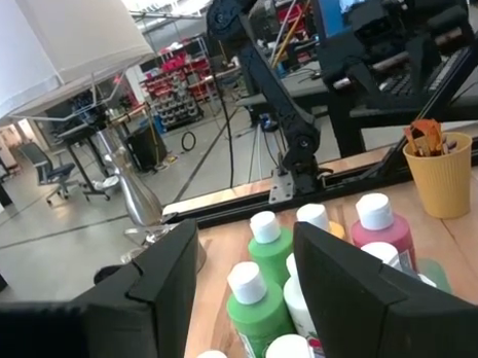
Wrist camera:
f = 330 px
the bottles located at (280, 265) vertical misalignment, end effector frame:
down by 0.141 m
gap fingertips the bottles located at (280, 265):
0.237 m
